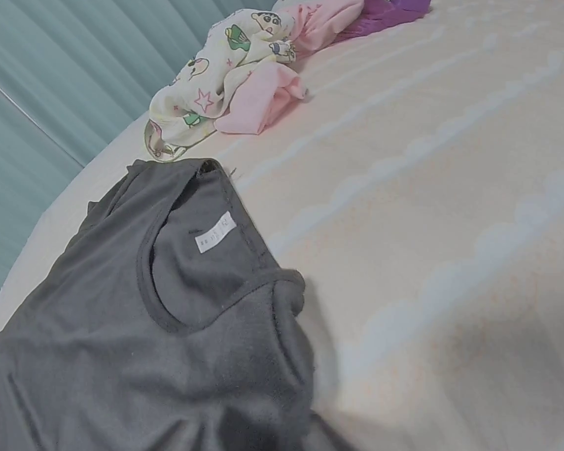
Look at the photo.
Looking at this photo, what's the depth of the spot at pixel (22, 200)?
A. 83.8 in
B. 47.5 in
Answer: B.
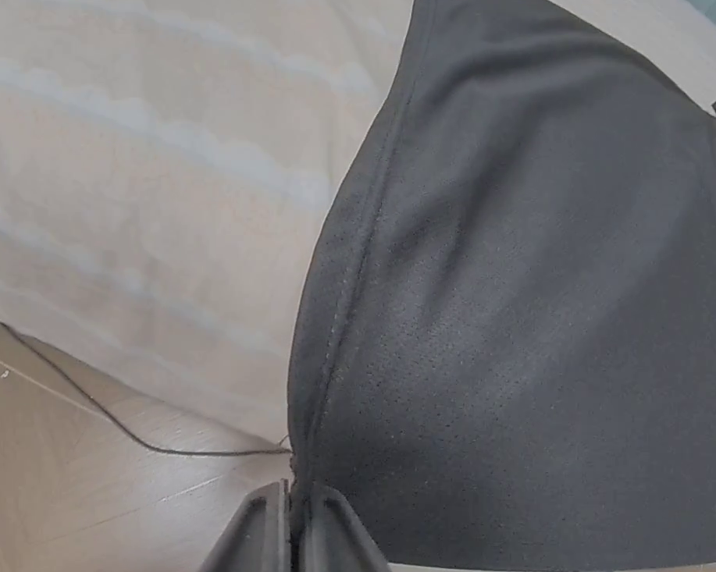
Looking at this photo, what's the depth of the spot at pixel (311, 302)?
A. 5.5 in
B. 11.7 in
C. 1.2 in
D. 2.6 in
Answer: A.
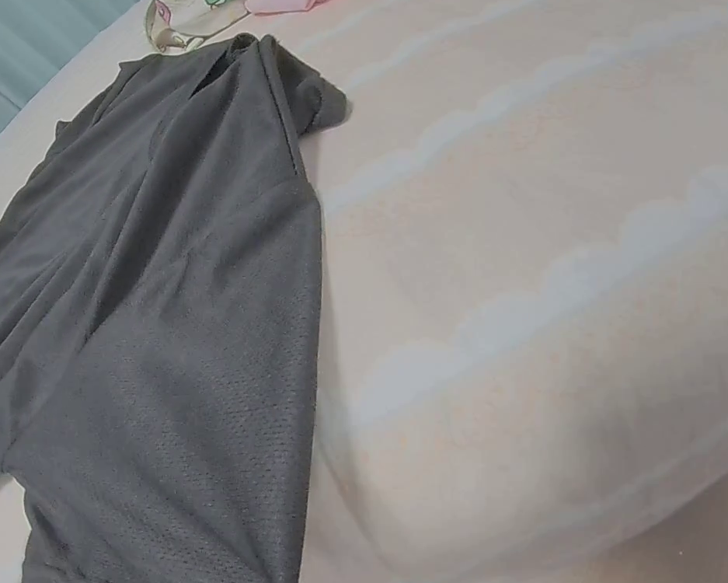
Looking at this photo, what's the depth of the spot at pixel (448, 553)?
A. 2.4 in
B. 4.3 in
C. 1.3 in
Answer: B.
